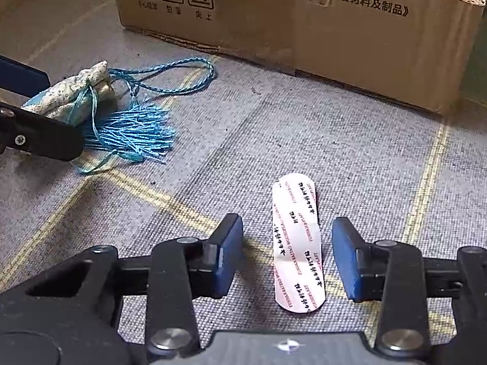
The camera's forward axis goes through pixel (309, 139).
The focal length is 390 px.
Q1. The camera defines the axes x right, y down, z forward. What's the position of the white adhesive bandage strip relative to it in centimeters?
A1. (0.2, 2.7, 17.8)

